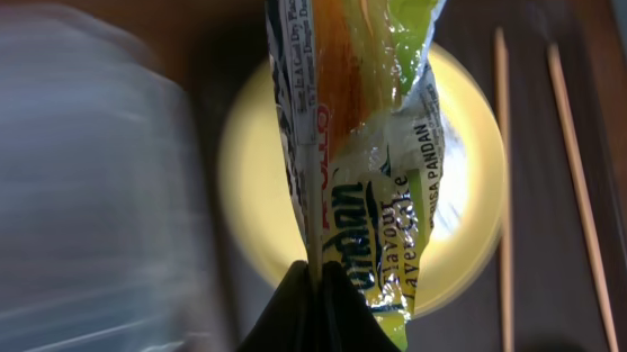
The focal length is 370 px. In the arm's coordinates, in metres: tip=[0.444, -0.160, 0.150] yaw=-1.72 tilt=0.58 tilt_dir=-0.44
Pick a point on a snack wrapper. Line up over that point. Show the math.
Snack wrapper: pixel (383, 140)
Spot straight below the gripper: (269, 224)
Error right in the picture ≈ 0.019 m
Error up in the picture ≈ 0.036 m
Picture right, in the arm's axes = (cos(yaw), sin(yaw)) = (cos(-1.72), sin(-1.72)) = (-0.149, -0.989)
Picture up, in the arm's axes = (-sin(yaw), cos(yaw)) = (0.989, -0.149)
Move = error right × picture right + error up × picture up = 0.019 × (-0.149, -0.989) + 0.036 × (0.989, -0.149) = (0.033, -0.024) m
Target = tip + move = (0.444, -0.160) + (0.033, -0.024) = (0.477, -0.184) m
Distance to move = √(0.033² + (-0.024)²) = 0.041 m
Already lined up (within 0.02 m)? 0.041 ≥ 0.02, so no
